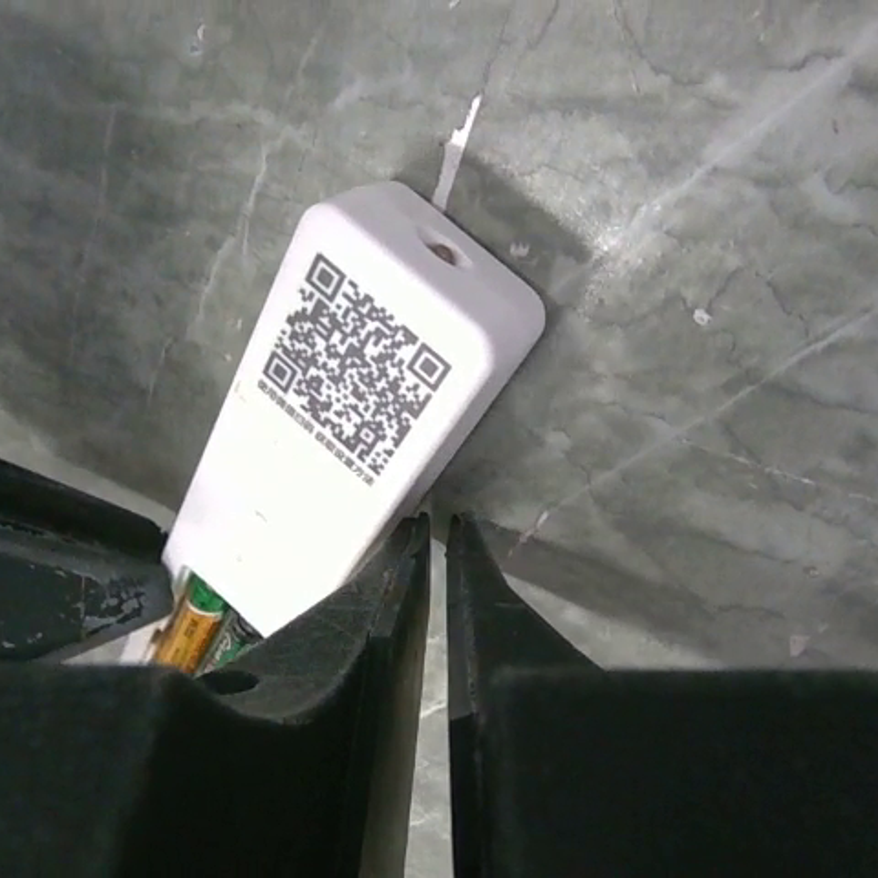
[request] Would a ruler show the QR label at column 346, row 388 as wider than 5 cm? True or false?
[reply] false
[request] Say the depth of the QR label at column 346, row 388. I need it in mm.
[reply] 120
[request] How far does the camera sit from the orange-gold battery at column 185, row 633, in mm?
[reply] 174
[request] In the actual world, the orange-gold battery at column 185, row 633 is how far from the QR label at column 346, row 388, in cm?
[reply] 8.6
